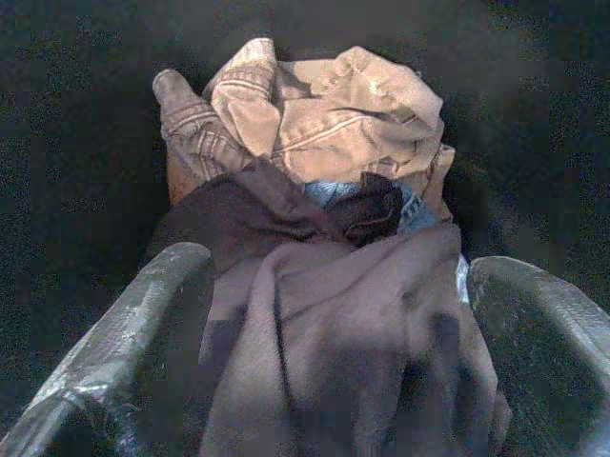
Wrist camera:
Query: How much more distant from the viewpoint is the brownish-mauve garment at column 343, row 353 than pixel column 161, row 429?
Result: Around 0.066 metres.
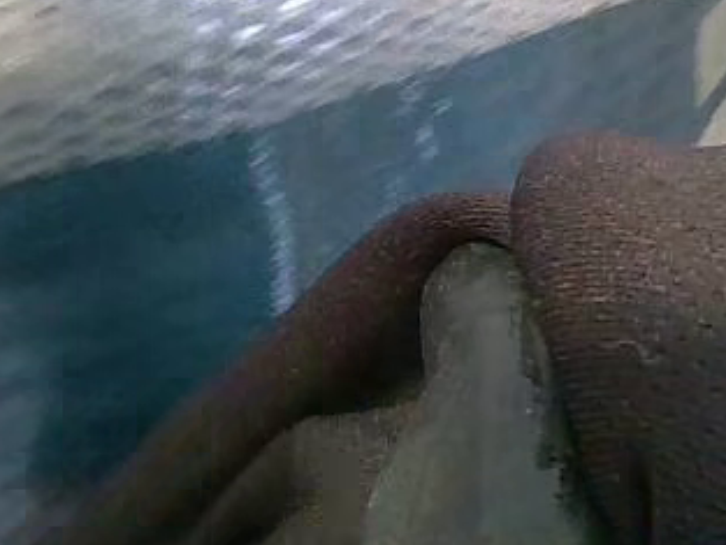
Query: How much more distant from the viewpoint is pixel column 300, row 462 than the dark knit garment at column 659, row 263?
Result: Around 0.040 metres.
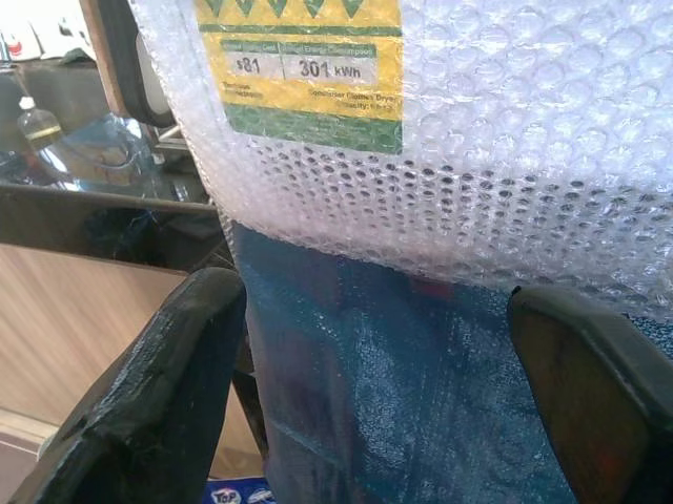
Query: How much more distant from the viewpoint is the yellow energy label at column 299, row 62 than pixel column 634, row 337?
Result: Around 0.083 metres.
